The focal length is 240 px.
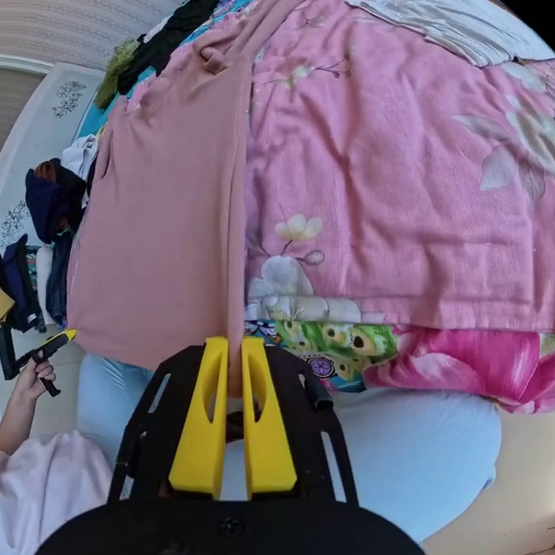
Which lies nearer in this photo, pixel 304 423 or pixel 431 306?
pixel 304 423

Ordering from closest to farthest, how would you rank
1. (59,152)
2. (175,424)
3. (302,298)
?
1. (175,424)
2. (302,298)
3. (59,152)

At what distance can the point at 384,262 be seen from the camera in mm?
210

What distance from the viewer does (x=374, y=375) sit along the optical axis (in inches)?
9.28

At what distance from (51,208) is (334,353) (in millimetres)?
937

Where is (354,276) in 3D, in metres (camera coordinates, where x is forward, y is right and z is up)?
(0.225, 0.072, 0.003)

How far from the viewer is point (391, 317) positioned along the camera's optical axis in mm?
216

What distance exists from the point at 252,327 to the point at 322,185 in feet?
0.575

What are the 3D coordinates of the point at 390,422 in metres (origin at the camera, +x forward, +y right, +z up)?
(0.186, 0.111, -0.124)

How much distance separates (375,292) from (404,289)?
2.6 cm

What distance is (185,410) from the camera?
0.067 m

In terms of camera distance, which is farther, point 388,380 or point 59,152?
point 59,152

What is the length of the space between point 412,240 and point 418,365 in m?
0.110

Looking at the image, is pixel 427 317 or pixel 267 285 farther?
pixel 267 285

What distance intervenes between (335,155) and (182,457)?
0.916 feet

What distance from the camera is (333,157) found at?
24.6 cm

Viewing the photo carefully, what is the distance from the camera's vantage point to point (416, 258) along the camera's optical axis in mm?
197

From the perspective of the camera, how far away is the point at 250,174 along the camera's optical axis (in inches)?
11.54

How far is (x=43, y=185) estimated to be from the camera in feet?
1.815

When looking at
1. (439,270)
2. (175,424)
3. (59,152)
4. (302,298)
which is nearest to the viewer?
(175,424)

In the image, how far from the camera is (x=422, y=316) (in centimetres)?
19.8

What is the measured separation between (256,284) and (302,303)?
56mm

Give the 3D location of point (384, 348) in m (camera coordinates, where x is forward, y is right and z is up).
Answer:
(0.225, 0.109, -0.064)
